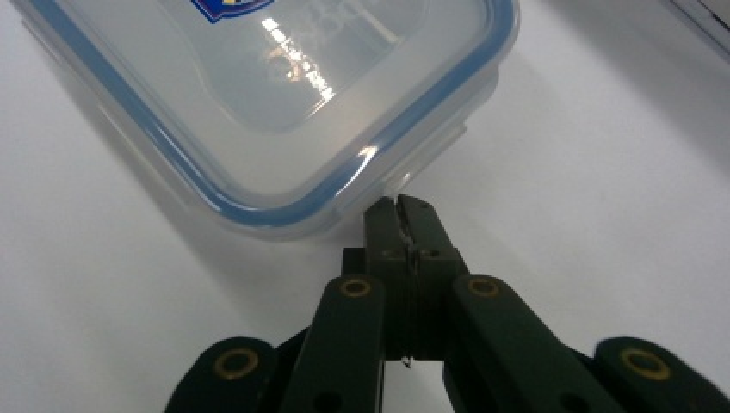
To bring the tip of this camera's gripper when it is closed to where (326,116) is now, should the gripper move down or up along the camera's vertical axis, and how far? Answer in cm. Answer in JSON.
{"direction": "up", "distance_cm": 3.9}

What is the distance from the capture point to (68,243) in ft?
0.405

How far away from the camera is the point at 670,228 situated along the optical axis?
0.429ft

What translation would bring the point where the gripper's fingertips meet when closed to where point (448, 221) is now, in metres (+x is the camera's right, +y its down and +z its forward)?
(0.020, -0.004, 0.017)

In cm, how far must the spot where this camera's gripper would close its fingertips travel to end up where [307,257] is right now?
3.2

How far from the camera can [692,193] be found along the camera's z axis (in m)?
0.134

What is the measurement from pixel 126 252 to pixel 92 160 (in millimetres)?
36

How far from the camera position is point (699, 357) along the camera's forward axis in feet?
0.398

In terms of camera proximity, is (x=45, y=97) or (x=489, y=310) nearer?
(x=489, y=310)

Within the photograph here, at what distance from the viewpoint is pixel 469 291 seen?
71 mm

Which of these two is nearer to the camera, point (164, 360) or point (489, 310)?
point (489, 310)

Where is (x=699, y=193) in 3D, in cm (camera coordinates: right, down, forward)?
(12.1, -0.5, 13.4)

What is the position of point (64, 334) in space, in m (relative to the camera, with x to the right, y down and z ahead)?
(-0.094, 0.040, 0.117)

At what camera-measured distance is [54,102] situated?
13.5 centimetres

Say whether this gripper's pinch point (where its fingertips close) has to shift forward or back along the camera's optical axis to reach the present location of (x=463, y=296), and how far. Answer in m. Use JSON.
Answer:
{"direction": "back", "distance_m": 0.042}

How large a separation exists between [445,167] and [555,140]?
0.044 meters

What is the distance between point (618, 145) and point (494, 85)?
0.167 feet

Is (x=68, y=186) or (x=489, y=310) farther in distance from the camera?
(x=68, y=186)

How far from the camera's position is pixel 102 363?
4.54 inches

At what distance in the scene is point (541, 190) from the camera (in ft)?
0.436

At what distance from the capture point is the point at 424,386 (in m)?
0.117

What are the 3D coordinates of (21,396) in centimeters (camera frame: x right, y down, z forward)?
(-10.3, 5.7, 11.2)

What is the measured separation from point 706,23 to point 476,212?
4.87 inches

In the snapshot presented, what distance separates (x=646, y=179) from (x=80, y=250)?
0.652ft

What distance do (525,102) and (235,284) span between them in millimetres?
124
